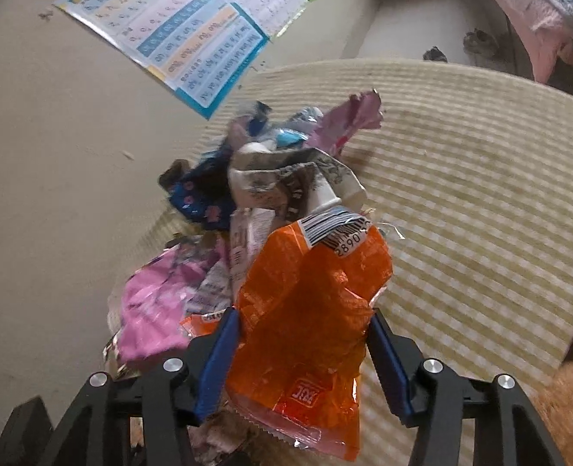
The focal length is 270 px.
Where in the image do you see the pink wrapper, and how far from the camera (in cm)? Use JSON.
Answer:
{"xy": [153, 302], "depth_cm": 14.5}

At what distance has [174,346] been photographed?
0.413 ft

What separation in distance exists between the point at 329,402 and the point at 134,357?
10.1cm

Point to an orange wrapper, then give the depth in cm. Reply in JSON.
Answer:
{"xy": [310, 311], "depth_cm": 10.0}

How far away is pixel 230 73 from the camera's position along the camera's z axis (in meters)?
0.669

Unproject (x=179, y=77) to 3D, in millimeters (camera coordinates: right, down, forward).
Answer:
(-280, -401, 563)

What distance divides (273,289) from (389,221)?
108 mm

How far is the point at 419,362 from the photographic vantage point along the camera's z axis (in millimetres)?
71

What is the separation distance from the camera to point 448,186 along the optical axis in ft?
0.513

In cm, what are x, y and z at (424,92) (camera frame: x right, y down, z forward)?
(12.7, -13.5, 20.2)

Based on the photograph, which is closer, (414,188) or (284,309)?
(284,309)

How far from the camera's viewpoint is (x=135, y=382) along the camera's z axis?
69mm

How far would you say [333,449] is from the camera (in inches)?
3.69

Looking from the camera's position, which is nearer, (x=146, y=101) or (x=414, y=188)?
(x=414, y=188)

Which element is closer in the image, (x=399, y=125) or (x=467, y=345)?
(x=467, y=345)

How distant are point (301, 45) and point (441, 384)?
111.2 cm

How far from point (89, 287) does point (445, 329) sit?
2.140 feet

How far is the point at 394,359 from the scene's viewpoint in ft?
0.250

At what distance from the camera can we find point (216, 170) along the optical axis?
21.8cm
